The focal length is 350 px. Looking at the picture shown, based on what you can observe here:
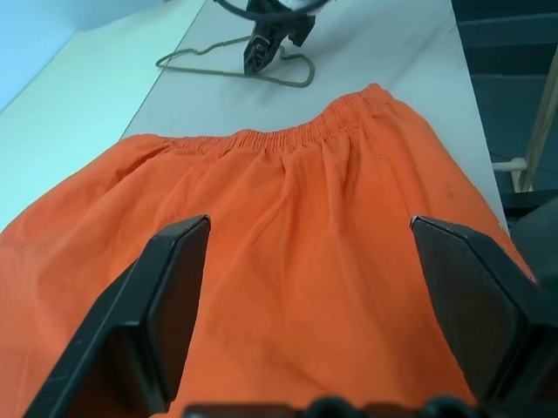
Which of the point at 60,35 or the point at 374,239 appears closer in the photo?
the point at 374,239

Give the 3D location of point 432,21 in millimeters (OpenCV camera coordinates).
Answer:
(153, -188, 336)

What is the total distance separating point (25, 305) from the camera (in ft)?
0.930

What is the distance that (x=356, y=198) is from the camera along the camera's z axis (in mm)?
228

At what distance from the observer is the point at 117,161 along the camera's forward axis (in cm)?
34.5

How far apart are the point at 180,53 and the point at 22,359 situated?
442mm

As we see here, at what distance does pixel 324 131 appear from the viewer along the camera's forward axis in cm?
28.1

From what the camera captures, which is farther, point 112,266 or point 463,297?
point 112,266

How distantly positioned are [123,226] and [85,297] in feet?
0.216

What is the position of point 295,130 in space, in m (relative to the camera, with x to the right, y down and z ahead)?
(0.014, -0.070, 0.300)

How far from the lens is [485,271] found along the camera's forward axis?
69 mm

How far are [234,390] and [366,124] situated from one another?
0.662 feet

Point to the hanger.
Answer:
(228, 65)

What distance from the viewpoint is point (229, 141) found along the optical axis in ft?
1.073

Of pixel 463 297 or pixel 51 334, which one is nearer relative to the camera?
pixel 463 297

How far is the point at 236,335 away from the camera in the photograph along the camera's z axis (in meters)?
0.208

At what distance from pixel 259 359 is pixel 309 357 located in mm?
30

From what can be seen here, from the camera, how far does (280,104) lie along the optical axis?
34.8cm
